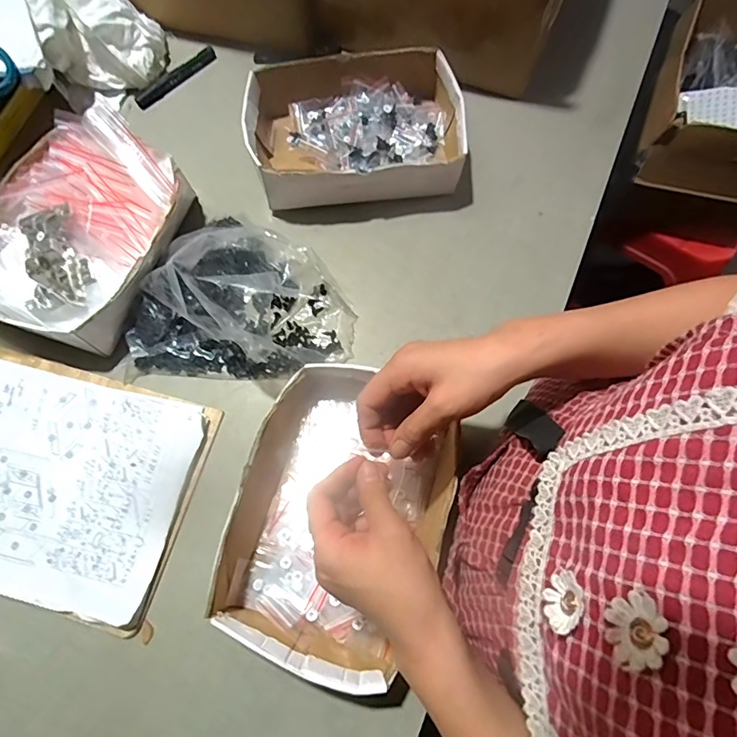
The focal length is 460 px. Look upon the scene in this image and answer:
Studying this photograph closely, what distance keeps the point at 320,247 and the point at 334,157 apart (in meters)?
0.126

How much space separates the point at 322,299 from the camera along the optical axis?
539 mm

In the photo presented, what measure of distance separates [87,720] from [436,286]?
1.773ft

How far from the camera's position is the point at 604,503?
0.708 feet

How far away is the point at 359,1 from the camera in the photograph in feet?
2.060

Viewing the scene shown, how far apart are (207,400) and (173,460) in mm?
69

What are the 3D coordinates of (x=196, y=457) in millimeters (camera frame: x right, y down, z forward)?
(-177, 92, 478)

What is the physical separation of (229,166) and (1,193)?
25.6 centimetres

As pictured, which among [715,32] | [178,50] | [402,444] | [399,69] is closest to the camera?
[402,444]

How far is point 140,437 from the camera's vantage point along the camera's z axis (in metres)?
0.483

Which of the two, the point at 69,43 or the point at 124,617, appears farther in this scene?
the point at 69,43

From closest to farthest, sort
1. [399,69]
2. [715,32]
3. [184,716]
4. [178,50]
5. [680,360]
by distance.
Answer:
1. [680,360]
2. [184,716]
3. [399,69]
4. [178,50]
5. [715,32]

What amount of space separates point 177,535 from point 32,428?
193mm

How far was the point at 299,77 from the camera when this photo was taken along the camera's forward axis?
587 millimetres

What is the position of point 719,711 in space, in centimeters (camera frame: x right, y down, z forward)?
(11.9, 11.6, 15.7)

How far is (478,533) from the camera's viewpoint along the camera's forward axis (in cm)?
36.3

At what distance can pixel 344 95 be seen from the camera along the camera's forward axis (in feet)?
2.025

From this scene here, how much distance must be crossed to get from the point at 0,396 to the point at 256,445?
11.99 inches

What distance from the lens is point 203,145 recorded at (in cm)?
61.7

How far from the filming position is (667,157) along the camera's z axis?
2.528ft

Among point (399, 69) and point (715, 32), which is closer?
point (399, 69)

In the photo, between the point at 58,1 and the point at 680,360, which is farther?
the point at 58,1

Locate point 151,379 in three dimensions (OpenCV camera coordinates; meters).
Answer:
(-0.238, 0.012, 0.509)
